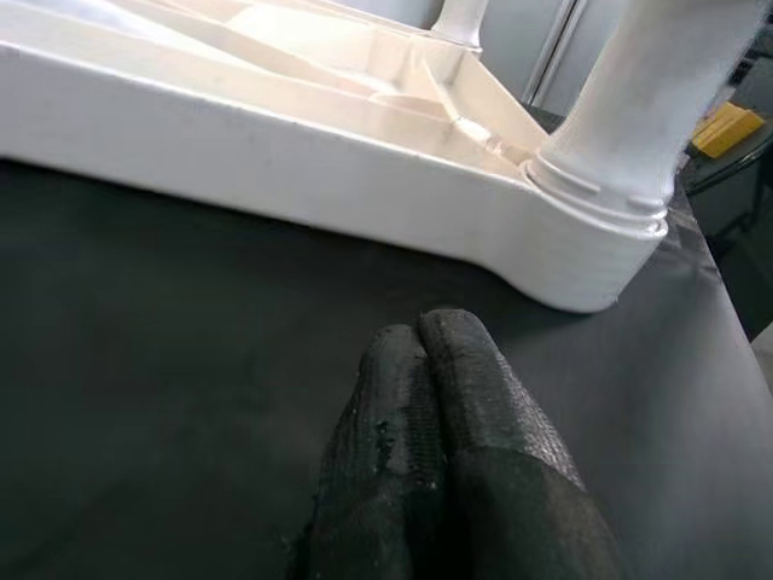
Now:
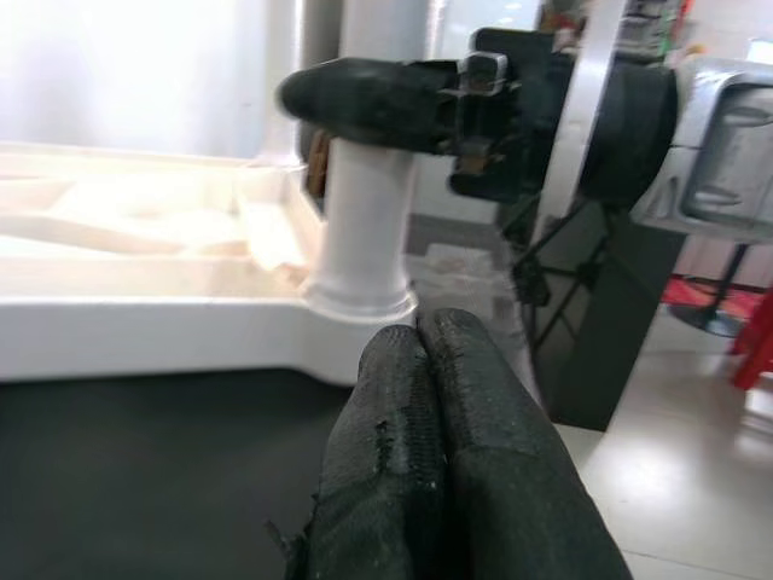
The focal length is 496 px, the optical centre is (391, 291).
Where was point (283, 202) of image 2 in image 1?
[449, 85]
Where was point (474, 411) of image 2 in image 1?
on the gripper
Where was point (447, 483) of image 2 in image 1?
on the gripper
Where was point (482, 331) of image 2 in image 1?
on the gripper
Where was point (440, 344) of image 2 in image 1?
on the gripper
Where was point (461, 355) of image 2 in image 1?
on the gripper
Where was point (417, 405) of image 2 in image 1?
on the gripper
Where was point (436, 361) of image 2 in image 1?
on the gripper
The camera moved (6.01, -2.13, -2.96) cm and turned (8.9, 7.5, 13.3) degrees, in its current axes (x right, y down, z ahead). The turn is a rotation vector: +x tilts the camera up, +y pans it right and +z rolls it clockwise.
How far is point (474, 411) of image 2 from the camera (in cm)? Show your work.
Same point in image 1: it moves with the camera, so can't triangulate
Depth ≈ 6.4 cm
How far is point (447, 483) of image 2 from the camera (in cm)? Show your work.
Same point in image 1: it moves with the camera, so can't triangulate
Depth ≈ 6.0 cm
